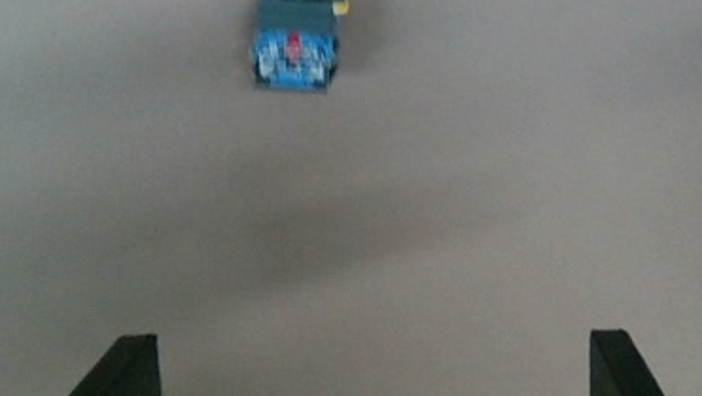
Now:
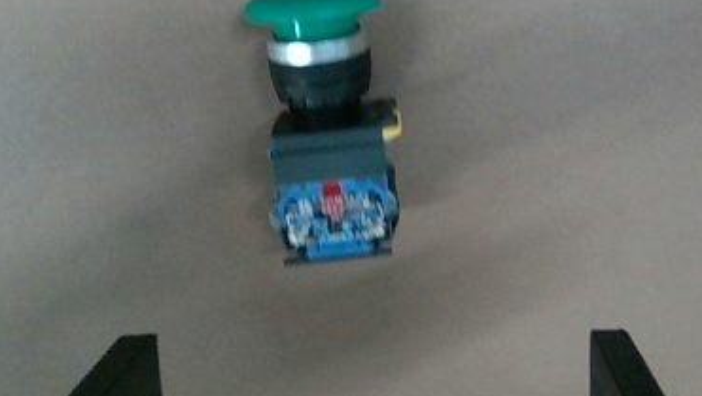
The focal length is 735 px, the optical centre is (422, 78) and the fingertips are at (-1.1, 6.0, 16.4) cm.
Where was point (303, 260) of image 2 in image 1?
[266, 87]
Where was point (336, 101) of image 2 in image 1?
out of view
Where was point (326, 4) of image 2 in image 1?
out of view
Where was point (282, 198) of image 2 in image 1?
[259, 38]
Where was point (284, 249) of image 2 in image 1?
[255, 77]
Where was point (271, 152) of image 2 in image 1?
[257, 9]
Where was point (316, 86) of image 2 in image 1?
out of view
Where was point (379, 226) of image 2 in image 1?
[320, 72]
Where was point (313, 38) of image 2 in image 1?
out of view
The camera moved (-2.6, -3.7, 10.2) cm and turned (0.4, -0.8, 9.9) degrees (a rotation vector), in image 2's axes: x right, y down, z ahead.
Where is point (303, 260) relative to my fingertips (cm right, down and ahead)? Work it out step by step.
Same point in image 1: (266, 87)
Lens distortion: small
With the camera's turn undone = (266, 87) rotated by (-0.4, 0.8, -9.9) degrees = (281, 118)
Disparity in y = 118 − 260 = -142 px
Pixels from centre = 118 − 78 = 40 px
Depth = (focal length × move down − pixels from centre × move ahead) ÷ disparity = (735 × (-3.7) − 40 × 10.2) ÷ (-142) = (-2719.5 − 408) ÷ (-142) = -3127.5 ÷ (-142) = 22.0 cm
Right of the camera = (x − centre x) × depth ÷ focal length = (303 − 422) × 22.0 ÷ 735 = -3.6 cm
Down from the camera = (y − centre y) × depth ÷ focal length = (260 − 78) × 22.0 ÷ 735 = 5.4 cm
From the fingertips = (right, down, depth) − fingertips = (-3.6, 5.4, 22.0) − (-1.1, 6.0, 16.4) = (-2.5, -0.6, 5.6) cm
Would the fingertips close on that exact spot? no
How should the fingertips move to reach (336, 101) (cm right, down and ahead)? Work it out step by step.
Same point in image 1: out of view, so can't triangulate
Depth by eye ≈ 20.9 cm
Right of the camera = (x − centre x) × depth ÷ focal length = (336 − 422) × 20.9 ÷ 735 = -2.4 cm
Down from the camera = (y − centre y) × depth ÷ focal length = (101 − 78) × 20.9 ÷ 735 = 0.7 cm
From the fingertips = (right, down, depth) − fingertips = (-2.4, 0.7, 20.9) − (-1.1, 6.0, 16.4) = (-1.3, -5.3, 4.5) cm
Would the fingertips close on that exact spot? no
